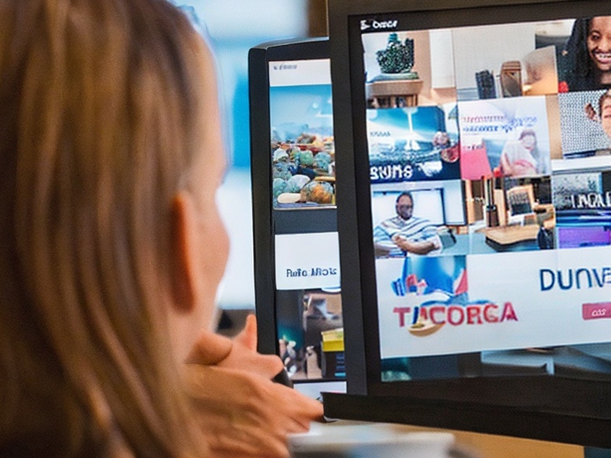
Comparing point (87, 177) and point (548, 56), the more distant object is point (548, 56).
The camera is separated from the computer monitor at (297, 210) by 124 cm.
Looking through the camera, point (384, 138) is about 111 cm away.
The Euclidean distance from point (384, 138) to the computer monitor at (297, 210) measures 16 cm.
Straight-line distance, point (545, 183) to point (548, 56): 11 cm.
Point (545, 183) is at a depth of 109 cm.
